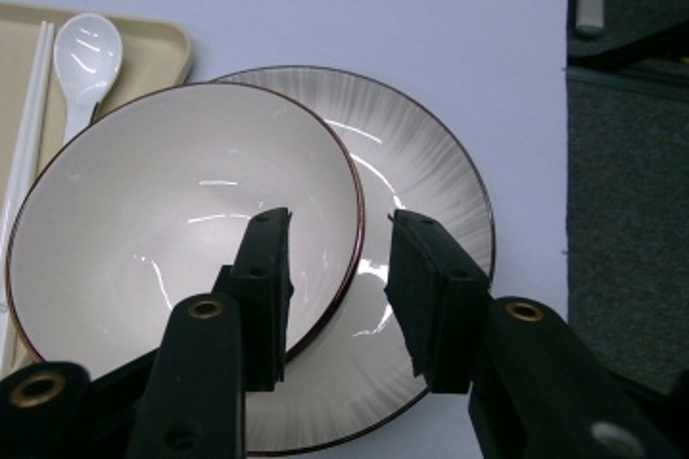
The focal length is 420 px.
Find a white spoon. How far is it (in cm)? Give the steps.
Location: (89, 39)
Opposite edges: (60, 78), (114, 78)
Size in the image = 114 - 60 = 54 px
Real size ≈ 4.0 cm
Distance from the camera = focal length * real size / size in the image = 420 * 4.0 / 54 = 31.1 cm
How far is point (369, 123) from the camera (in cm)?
27.8
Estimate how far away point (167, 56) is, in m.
0.322
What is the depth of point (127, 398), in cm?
6.5
